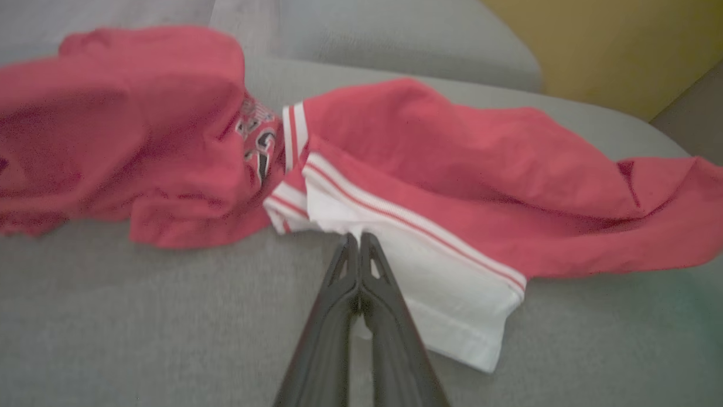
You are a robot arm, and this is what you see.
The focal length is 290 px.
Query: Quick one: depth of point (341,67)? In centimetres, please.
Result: 35.3
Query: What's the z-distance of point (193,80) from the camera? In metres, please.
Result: 0.141
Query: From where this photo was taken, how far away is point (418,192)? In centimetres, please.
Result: 20.1
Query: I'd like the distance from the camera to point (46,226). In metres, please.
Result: 0.145
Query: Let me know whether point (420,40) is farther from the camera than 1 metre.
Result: No.
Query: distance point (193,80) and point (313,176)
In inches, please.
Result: 3.0
